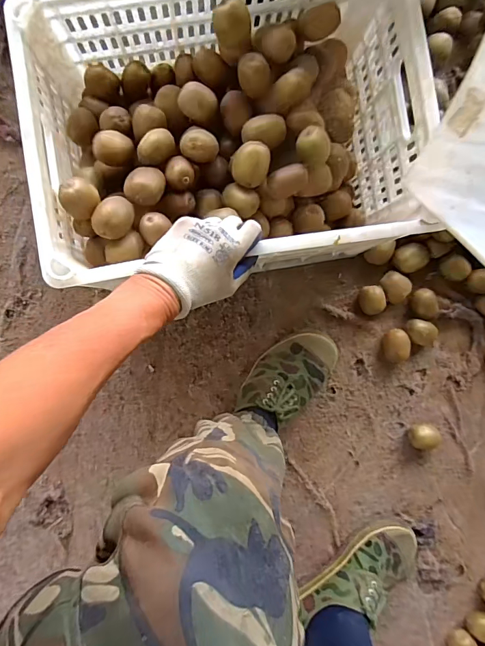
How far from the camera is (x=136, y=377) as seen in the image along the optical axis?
2.336 ft

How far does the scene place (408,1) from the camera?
0.458 meters

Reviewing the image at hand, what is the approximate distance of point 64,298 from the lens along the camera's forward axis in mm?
695

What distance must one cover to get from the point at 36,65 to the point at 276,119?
12.39 inches

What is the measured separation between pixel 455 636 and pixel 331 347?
0.560 meters

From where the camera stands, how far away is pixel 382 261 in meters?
0.719

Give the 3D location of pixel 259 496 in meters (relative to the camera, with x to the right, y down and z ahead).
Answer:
(0.011, 0.122, 0.297)

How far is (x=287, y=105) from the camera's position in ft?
1.702

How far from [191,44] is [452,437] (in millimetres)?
773

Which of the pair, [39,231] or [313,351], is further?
[313,351]

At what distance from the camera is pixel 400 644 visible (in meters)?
0.786

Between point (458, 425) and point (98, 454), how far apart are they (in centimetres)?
64.1

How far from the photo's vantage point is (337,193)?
0.633 meters

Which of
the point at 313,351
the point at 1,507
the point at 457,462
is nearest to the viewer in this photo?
the point at 1,507

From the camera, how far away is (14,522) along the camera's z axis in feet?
2.319

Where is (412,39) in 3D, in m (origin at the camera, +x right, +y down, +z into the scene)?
(0.199, -0.335, 0.471)

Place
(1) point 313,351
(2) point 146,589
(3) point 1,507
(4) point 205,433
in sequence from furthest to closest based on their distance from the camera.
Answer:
(1) point 313,351, (4) point 205,433, (3) point 1,507, (2) point 146,589

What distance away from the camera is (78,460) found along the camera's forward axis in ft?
2.337

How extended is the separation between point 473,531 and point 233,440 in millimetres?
636

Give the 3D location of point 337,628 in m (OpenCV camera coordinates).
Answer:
(0.140, 0.459, 0.659)

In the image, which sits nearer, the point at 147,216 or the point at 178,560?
the point at 178,560

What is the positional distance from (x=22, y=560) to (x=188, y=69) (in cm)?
86.0
